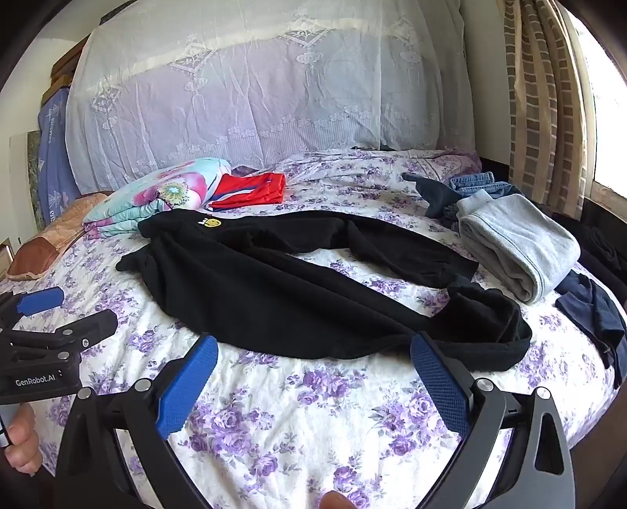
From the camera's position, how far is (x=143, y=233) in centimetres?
44.1

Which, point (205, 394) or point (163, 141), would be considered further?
point (163, 141)

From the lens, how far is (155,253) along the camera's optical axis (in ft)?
1.22

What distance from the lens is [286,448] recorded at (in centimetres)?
14.3

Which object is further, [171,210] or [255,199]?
[255,199]

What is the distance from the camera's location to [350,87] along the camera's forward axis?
73.3cm

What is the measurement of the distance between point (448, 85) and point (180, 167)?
3.646ft

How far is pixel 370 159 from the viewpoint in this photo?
2.665ft

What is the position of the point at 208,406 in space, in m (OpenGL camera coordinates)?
(-0.096, -0.125, -0.173)

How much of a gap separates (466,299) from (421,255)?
0.591 feet

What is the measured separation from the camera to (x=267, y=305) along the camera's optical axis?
0.28 m

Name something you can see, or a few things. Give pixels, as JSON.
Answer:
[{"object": "dark garment", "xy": [596, 313]}]

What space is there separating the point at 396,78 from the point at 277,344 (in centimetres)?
104.2

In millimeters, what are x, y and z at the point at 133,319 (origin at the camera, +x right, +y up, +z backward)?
(-257, -74, -262)

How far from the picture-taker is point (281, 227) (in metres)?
0.46

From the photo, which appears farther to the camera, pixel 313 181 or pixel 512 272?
pixel 313 181

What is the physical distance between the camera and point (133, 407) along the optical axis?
49mm

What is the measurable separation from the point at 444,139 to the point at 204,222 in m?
0.97
